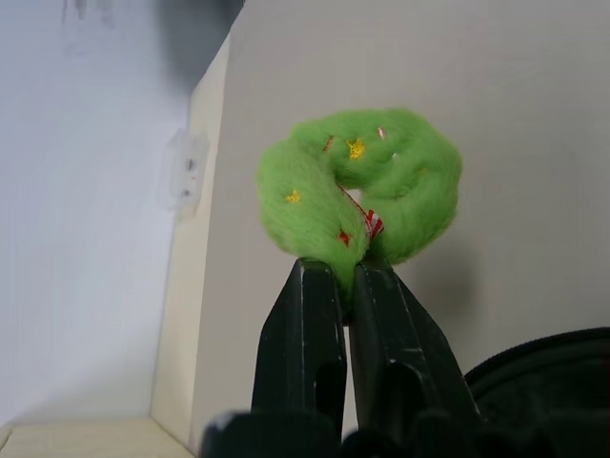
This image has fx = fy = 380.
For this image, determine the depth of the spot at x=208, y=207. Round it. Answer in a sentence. By my estimate, the spot at x=208, y=207 is 54 centimetres from the camera.
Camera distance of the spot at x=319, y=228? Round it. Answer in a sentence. The range from the camera to the spot at x=319, y=228 is 9 centimetres.
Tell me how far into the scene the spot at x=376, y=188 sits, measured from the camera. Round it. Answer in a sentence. The z-distance from the camera to the spot at x=376, y=188 is 10 centimetres.
